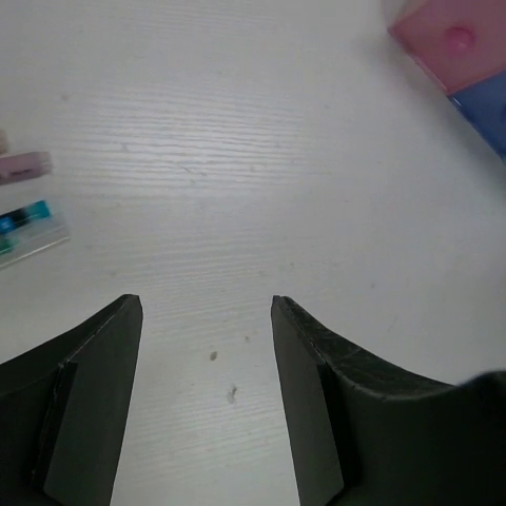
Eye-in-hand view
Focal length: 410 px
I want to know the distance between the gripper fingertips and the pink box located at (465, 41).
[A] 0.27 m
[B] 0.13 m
A
